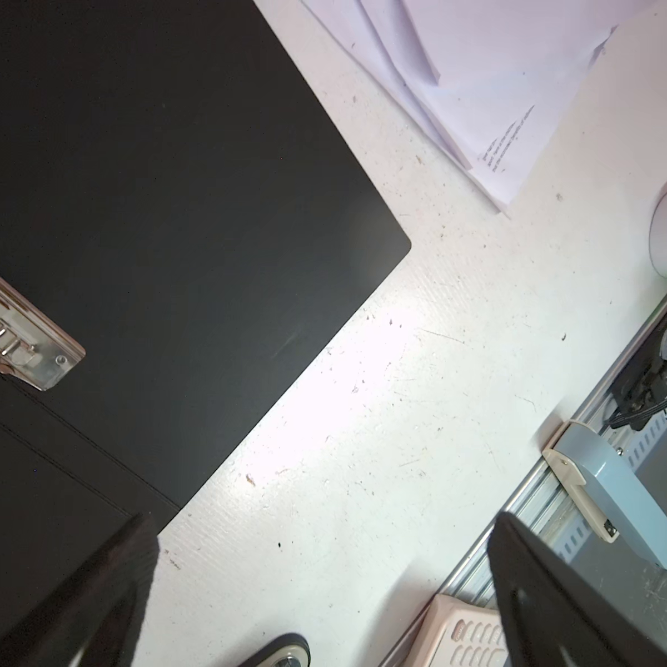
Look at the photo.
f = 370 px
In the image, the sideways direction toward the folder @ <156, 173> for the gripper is left.
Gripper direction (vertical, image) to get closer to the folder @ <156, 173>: up.
